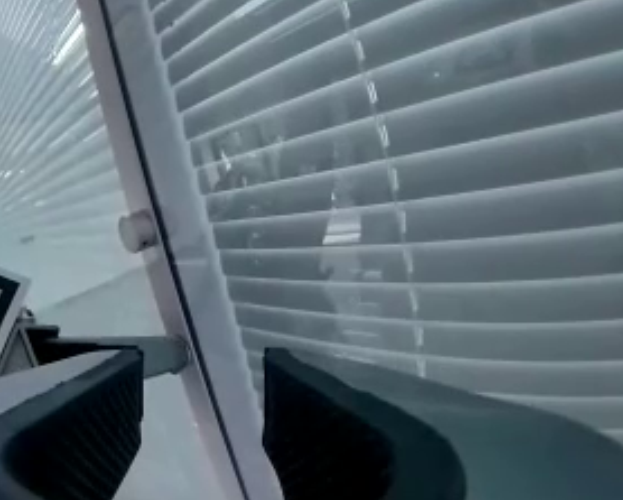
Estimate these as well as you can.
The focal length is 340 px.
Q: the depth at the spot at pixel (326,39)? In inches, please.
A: 6.4 inches
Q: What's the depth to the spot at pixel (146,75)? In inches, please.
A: 8.2 inches
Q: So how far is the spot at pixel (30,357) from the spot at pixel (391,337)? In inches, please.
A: 8.5 inches
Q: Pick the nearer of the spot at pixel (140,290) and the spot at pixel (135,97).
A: the spot at pixel (135,97)
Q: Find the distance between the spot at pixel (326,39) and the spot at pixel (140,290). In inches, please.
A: 12.0 inches
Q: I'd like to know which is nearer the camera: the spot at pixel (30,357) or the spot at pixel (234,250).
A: the spot at pixel (30,357)
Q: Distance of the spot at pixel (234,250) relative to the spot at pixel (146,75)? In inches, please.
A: 6.0 inches
